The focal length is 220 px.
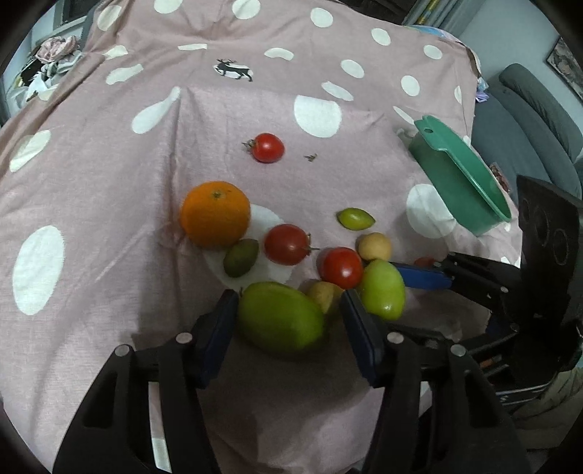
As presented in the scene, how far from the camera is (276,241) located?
0.454 feet

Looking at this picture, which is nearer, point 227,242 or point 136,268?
point 136,268

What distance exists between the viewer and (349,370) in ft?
0.394

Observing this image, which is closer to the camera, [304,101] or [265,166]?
[265,166]

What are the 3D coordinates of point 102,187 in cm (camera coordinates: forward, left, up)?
(12.7, 15.1, 4.1)

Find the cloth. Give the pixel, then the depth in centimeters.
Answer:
[109, 182], 13.1 centimeters

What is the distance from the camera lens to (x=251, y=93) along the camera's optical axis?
0.676 feet

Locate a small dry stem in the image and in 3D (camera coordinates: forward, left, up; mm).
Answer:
[310, 157], at (219, -19, 84)

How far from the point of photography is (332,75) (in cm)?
39.6

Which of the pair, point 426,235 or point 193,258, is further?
point 426,235

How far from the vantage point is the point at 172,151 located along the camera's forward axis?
0.138 m

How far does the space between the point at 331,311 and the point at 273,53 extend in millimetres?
535

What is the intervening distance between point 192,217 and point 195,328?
0.061m

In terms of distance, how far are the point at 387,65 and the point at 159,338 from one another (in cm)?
74.4

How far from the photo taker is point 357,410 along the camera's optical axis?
0.105 meters

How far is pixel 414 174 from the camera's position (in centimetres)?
23.2

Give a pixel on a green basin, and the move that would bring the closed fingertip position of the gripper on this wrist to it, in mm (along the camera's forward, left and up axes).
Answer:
(459,175), offset (64, -190, 106)

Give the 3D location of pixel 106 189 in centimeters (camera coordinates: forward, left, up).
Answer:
(12.7, 14.6, 3.8)

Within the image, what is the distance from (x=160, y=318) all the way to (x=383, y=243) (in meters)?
0.157

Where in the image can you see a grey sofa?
(536,109)

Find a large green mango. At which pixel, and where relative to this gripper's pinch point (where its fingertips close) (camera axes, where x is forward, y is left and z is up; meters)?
[281,321], offset (-0.033, 0.005, -0.003)

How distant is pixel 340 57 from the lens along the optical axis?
43.3 centimetres
